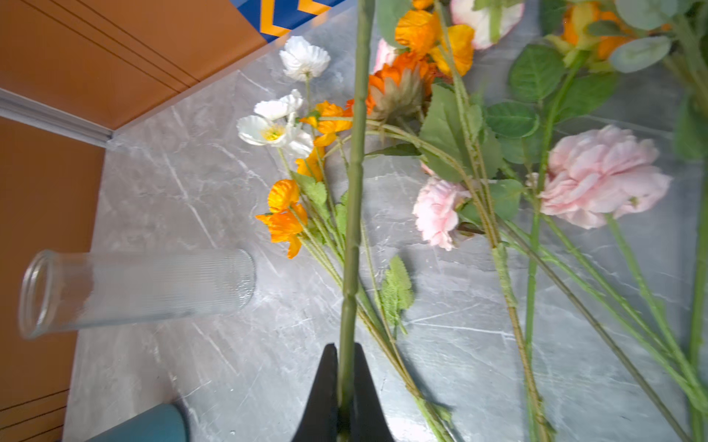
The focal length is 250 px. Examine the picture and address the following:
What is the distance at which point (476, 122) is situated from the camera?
0.210m

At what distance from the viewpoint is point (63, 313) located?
0.658 ft

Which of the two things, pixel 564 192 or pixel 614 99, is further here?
pixel 614 99

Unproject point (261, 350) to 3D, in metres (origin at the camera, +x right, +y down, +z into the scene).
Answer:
(-0.114, 0.177, 0.340)

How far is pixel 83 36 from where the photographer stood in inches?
17.42

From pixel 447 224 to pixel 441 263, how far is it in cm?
6.2

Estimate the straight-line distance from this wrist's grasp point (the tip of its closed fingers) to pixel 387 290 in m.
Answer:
0.178

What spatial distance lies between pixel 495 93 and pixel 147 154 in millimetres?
685

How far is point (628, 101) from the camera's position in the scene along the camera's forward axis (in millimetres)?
206

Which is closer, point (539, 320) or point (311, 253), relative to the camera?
point (539, 320)

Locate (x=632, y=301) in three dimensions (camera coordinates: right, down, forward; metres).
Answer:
(0.217, 0.062, 0.188)

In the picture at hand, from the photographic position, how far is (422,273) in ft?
0.853

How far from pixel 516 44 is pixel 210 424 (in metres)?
0.591

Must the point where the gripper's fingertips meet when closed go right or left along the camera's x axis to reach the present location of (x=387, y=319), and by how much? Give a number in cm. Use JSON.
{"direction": "right", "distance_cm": 4.5}

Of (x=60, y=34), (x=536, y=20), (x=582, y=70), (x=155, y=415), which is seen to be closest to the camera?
(x=582, y=70)

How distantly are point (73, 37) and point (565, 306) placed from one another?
2.613 ft

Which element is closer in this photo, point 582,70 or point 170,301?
point 582,70

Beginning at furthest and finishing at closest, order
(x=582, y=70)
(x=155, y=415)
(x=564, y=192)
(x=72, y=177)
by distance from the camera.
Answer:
(x=72, y=177) → (x=155, y=415) → (x=582, y=70) → (x=564, y=192)

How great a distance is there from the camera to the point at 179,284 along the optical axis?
0.957 ft

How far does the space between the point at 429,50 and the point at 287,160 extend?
0.228 meters

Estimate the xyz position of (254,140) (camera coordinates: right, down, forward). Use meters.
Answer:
(-0.093, -0.070, 0.256)

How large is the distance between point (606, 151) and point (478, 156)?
0.077 metres

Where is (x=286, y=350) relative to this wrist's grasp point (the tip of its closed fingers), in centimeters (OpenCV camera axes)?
(-7.5, 11.6, 22.7)

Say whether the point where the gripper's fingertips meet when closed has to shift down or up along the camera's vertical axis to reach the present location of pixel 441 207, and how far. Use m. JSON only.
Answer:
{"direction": "up", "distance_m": 0.055}

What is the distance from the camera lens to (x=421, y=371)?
24.7cm

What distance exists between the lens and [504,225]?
0.734 feet

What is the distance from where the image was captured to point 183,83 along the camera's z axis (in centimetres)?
56.0
